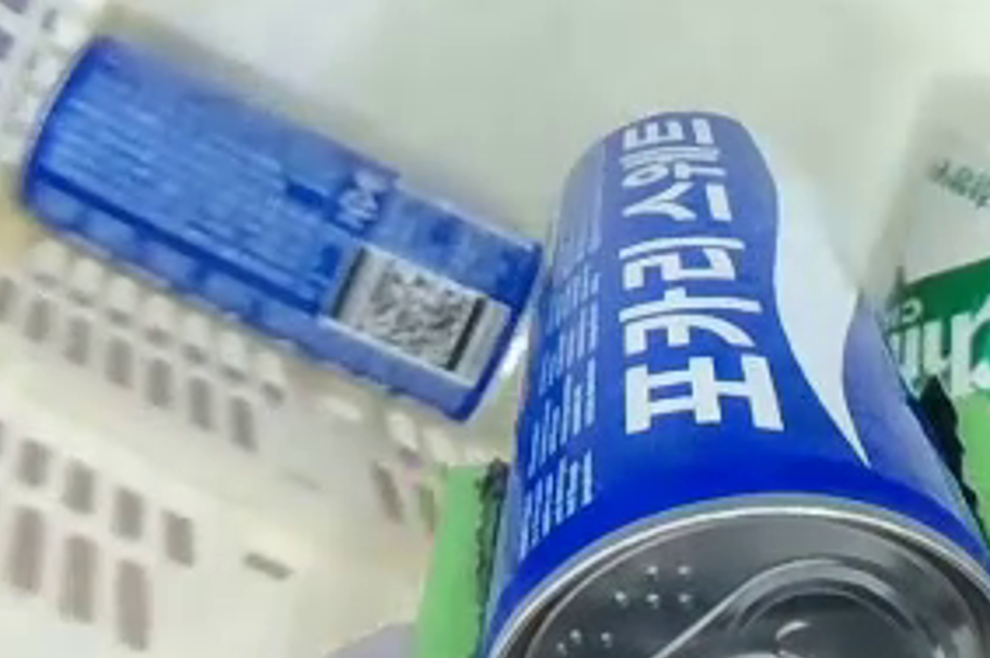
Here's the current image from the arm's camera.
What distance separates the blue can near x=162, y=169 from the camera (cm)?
Around 28.7cm.

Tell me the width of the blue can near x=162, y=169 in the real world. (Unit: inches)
Somewhere near 1.9in.

